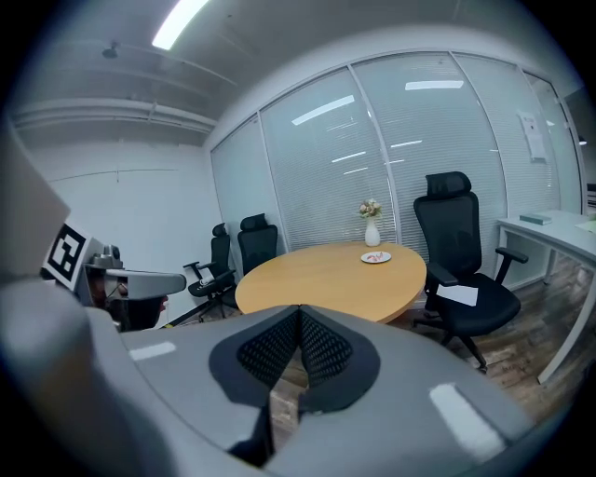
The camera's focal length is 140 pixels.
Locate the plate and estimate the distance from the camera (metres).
(376, 257), 0.67 metres

